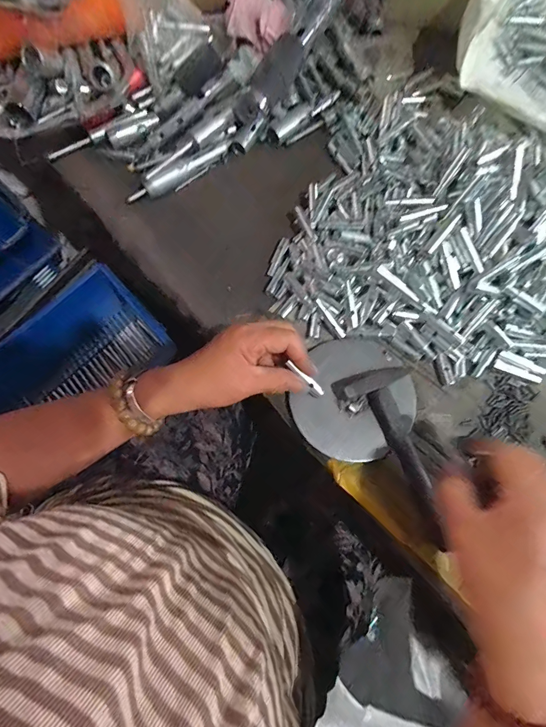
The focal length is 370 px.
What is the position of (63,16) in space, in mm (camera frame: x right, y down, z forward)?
(-227, -376, 395)

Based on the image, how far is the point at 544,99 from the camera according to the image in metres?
0.492

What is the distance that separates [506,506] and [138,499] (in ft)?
1.257

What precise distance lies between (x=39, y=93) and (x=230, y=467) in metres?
0.532

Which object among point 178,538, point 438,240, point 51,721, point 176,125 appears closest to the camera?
point 51,721

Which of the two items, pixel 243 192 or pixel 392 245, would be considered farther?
pixel 243 192

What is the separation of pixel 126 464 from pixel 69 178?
38.2 cm

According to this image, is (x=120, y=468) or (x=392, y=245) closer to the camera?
(x=392, y=245)

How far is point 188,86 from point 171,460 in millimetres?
495

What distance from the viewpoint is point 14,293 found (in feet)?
3.155

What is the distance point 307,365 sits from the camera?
0.352 metres

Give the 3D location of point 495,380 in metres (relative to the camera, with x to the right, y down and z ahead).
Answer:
(0.241, 0.018, 0.395)

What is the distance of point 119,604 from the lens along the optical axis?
24.1 centimetres

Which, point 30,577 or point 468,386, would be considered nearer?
point 30,577

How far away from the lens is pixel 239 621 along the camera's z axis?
0.940ft

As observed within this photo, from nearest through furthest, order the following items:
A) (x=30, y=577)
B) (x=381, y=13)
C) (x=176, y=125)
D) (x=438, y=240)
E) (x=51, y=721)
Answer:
(x=51, y=721), (x=30, y=577), (x=438, y=240), (x=176, y=125), (x=381, y=13)

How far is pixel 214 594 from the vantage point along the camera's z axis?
0.972ft

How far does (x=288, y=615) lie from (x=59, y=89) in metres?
0.663

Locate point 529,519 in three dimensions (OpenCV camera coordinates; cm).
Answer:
(16.8, 10.2, 23.8)

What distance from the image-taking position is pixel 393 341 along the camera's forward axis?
0.396 meters

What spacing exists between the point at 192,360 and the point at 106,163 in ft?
0.992

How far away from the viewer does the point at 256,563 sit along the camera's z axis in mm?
434

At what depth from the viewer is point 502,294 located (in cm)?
38.7
